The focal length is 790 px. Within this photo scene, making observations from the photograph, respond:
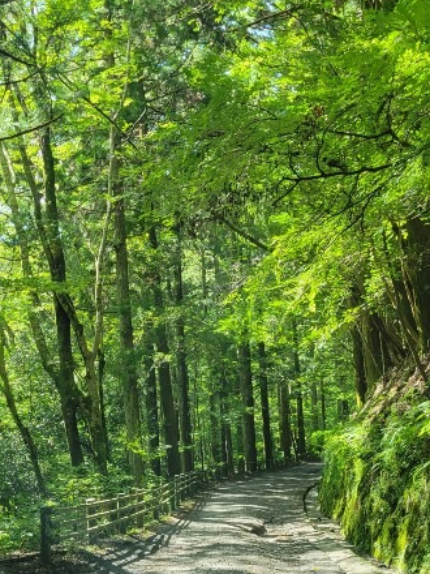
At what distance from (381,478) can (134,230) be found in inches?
456

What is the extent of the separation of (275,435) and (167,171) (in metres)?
49.8

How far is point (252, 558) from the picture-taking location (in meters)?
11.9

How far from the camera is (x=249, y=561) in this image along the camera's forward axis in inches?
458

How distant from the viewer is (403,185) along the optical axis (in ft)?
25.4

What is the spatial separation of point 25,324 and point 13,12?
9.68 meters

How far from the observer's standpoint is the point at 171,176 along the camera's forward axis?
26.3ft

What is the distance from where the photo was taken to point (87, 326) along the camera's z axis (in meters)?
23.6

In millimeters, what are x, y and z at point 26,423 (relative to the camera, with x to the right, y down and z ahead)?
(-6127, 4457, 25761)

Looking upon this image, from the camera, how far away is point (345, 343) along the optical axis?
82.2ft

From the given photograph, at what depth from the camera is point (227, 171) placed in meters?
7.65

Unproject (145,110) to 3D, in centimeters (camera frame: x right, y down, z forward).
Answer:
(-152, -388, 1757)

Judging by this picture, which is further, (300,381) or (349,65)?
(300,381)

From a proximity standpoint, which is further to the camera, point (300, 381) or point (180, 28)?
point (300, 381)

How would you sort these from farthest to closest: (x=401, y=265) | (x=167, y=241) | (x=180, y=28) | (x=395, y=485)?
(x=167, y=241)
(x=180, y=28)
(x=401, y=265)
(x=395, y=485)

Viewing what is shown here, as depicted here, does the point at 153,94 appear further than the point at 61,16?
Yes

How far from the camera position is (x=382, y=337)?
53.7 ft

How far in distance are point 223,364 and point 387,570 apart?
76.9ft

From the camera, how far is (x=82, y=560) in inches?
478

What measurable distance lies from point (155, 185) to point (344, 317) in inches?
277

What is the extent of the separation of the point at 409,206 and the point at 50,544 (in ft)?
23.1

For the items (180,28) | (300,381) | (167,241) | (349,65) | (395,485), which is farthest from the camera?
(300,381)

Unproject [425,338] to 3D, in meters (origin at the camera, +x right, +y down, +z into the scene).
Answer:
(3.40, 0.84, 12.55)
